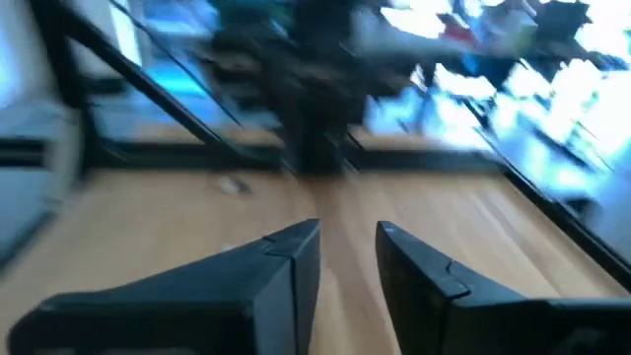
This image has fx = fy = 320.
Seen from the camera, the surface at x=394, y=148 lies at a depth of 650 mm.
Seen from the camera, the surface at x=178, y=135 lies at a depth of 599 mm.
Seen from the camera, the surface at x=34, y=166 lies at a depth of 505 mm.
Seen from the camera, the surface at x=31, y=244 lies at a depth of 376 mm.
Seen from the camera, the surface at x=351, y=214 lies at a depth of 479 mm.
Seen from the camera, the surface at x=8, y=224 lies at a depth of 399 mm.
